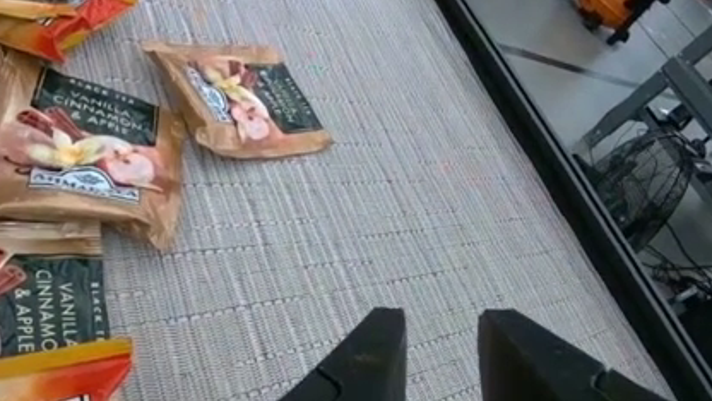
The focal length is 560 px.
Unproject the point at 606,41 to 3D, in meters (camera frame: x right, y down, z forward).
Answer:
(1.654, -1.043, 3.599)

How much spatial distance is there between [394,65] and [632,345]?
22.6 centimetres

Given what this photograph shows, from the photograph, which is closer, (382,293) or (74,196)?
(74,196)

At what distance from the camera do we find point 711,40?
216.7 cm

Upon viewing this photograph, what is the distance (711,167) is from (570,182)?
2.522 meters

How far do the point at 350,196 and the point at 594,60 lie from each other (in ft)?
11.241

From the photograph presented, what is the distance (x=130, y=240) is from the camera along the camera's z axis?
19.7 cm

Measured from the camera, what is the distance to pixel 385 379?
2.78 inches

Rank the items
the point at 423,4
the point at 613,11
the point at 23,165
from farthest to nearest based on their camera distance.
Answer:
the point at 613,11, the point at 423,4, the point at 23,165

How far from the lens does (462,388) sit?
0.232 m

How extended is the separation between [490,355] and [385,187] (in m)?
0.196

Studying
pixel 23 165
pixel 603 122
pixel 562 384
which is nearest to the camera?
pixel 562 384

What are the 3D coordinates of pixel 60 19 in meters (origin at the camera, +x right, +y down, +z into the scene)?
(-0.115, -0.070, 0.226)

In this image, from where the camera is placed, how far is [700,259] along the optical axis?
2312 mm

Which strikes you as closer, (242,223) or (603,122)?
(242,223)

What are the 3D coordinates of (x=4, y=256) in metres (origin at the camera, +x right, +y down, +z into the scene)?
(-0.103, 0.017, 0.167)

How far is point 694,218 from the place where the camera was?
7.980 ft

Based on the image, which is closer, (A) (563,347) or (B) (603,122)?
(A) (563,347)

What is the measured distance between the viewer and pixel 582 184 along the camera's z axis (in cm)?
36.5

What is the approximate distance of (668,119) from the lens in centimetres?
240.8

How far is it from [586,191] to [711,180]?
252.1cm

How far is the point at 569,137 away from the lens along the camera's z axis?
2.464 metres

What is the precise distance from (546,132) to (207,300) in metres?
0.273
